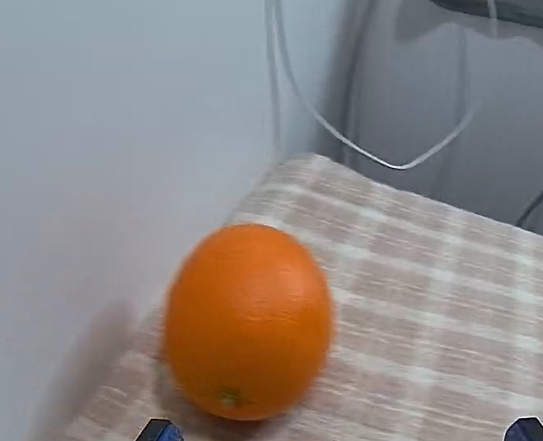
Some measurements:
Estimate the distance from the camera to pixel (535, 244). Answer in cm.
29.6
If I'm looking through this camera, how far away is pixel (173, 251)? Answer in cm.
23.9
Along the viewing direction, how far away is pixel (188, 25)? Answer in cm.
19.3
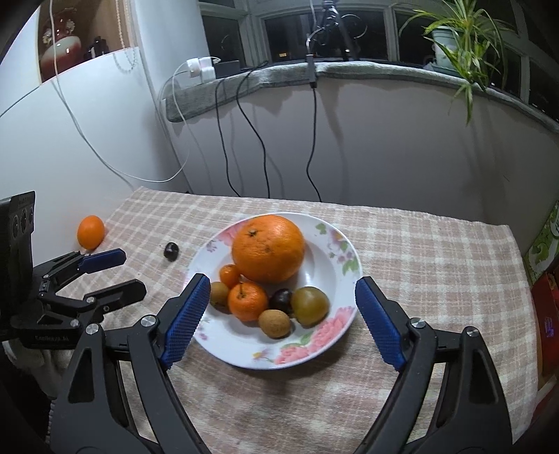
Estimate the distance from the camera to pixel (353, 266). Answer in cm.
18.9
If I'm looking through this camera, how far away is pixel (430, 309)? Answer in cm.
16.4
Along the viewing direction, how far away is pixel (112, 234)? Answer in cm.
35.0
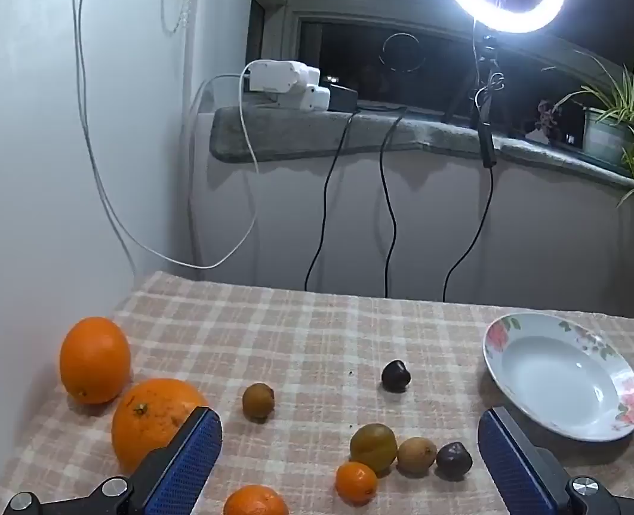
Estimate the distance from the camera to pixel (579, 474). Answer in cm.
19.0
If I'm looking through this camera, how far away is pixel (206, 286)? Answer in cm.
42.0
Along the viewing direction, how far away is pixel (522, 378)? Answer in cm.
28.9
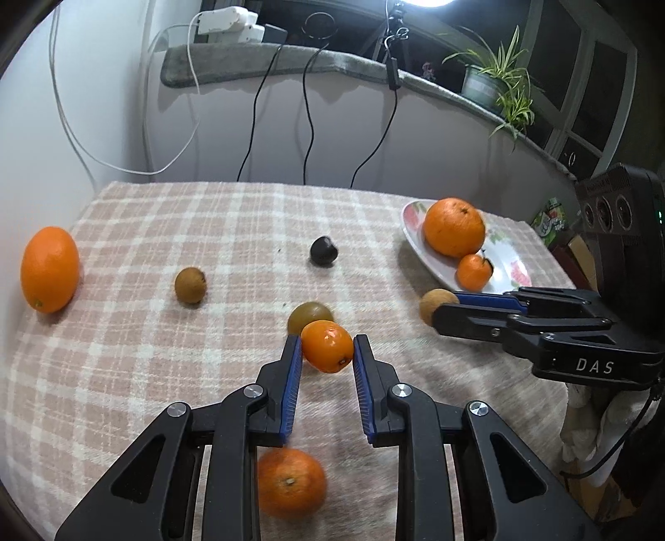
Estimate the distance from the camera to pixel (327, 173). Answer in cm.
50.3
If I'm looking through this camera, how far away is pixel (404, 394)? Answer in cm.
7.6
Along the viewing direction, how far away is pixel (444, 434)? Answer in cm.
6.4
